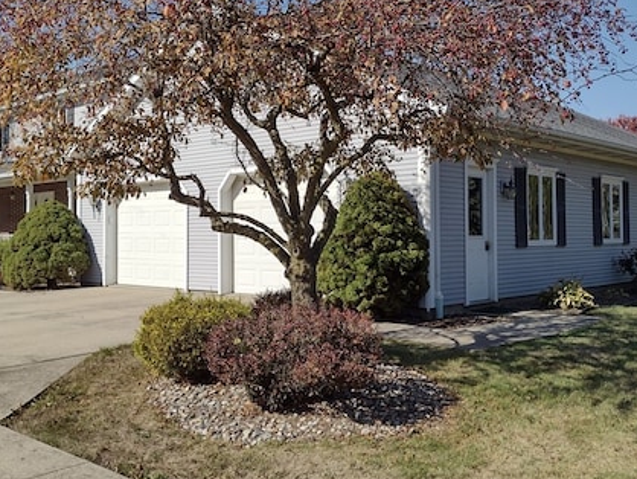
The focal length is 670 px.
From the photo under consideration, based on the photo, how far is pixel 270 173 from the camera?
6755mm

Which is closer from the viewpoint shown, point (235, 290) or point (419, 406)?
point (419, 406)

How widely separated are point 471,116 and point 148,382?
3.97 metres

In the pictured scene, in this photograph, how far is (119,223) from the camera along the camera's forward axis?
16.4 meters

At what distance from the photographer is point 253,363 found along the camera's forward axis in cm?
531

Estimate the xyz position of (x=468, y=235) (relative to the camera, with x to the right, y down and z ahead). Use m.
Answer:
(2.49, -0.07, 11.17)

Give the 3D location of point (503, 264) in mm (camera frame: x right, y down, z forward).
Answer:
(3313, 442, 12063)

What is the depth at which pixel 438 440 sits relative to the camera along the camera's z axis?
5.07 metres

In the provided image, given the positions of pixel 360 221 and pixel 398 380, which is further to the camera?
pixel 360 221

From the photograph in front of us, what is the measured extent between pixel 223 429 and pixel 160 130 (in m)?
2.68

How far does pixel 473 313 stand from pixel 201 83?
659 centimetres

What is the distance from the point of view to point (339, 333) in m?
5.67

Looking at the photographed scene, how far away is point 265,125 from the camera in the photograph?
21.7 feet

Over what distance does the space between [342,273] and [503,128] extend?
3.74 m

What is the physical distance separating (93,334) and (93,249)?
8158 mm

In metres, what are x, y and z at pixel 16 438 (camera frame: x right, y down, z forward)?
(-2.27, 1.49, 5.13)

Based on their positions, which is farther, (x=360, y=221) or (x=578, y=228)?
(x=578, y=228)

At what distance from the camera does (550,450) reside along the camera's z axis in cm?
479

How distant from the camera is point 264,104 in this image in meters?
6.84

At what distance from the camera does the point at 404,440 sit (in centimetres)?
506

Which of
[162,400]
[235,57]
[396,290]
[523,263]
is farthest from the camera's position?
[523,263]

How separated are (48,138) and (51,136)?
0.03m

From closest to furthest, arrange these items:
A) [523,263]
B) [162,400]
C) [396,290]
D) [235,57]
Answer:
1. [235,57]
2. [162,400]
3. [396,290]
4. [523,263]
